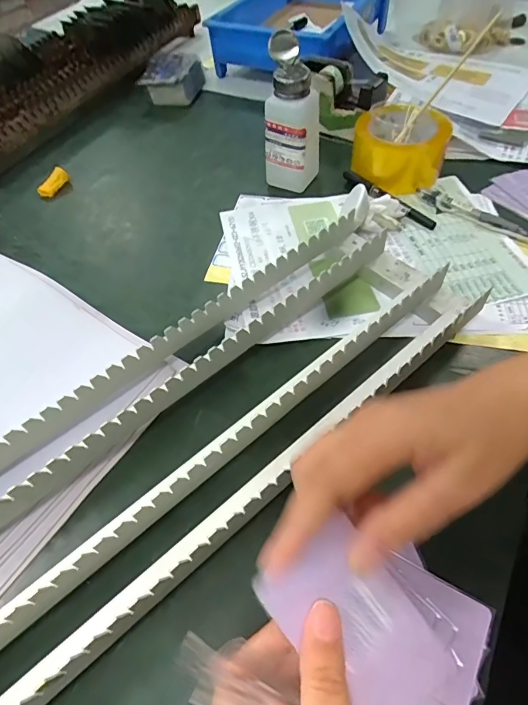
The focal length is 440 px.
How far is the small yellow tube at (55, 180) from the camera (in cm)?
57.1
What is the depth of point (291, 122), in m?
0.471
